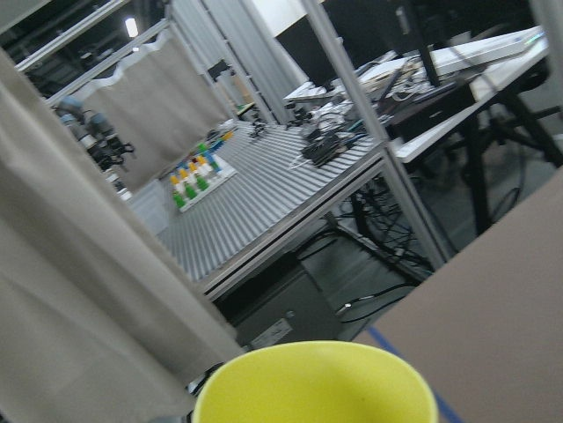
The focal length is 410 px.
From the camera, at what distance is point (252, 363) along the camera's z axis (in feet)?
0.52

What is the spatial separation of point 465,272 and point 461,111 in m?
0.68

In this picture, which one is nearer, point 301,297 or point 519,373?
point 519,373

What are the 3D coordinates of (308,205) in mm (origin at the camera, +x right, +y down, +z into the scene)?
(65, -18, 994)

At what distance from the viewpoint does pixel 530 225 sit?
518mm

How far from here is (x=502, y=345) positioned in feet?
1.36

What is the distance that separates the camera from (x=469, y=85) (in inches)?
40.44

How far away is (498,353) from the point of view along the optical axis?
411 mm

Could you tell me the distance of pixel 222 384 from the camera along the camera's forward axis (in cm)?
14.6

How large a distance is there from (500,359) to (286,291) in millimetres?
873

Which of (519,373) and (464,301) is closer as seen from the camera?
(519,373)

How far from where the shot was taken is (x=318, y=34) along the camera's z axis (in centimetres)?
93.2

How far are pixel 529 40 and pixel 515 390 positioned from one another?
976mm

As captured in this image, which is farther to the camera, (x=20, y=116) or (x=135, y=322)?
(x=135, y=322)

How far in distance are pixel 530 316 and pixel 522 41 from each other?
2.933 ft

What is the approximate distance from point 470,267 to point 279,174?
77.7cm

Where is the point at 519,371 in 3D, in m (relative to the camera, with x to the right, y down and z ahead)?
(0.226, 0.150, 0.386)

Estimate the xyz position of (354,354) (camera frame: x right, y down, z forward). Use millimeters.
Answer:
(29, 55, 158)

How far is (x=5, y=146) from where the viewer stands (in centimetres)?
62.1

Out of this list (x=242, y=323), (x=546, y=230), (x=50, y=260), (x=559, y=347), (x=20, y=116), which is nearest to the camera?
(x=559, y=347)

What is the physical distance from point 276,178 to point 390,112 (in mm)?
374

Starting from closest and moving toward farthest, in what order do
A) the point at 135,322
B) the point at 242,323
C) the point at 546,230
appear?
the point at 546,230 → the point at 135,322 → the point at 242,323

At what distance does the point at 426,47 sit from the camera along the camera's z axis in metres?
1.09
